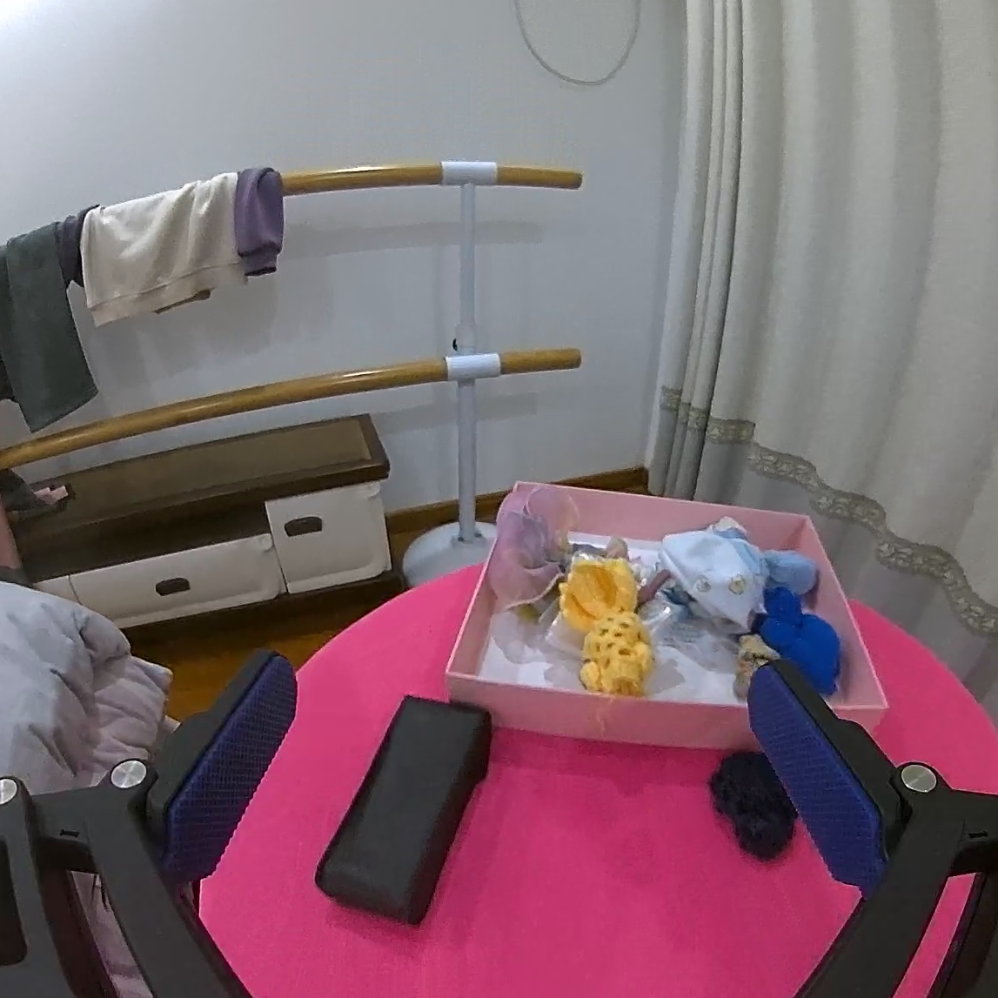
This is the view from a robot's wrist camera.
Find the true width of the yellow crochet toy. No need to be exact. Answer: approximately 4 cm
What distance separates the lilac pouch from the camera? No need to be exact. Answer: approximately 39 cm
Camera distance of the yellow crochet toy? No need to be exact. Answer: approximately 31 cm
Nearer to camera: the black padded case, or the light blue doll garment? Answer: the black padded case
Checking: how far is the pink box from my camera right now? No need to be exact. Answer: approximately 30 cm
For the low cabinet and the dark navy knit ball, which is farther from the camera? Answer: the low cabinet
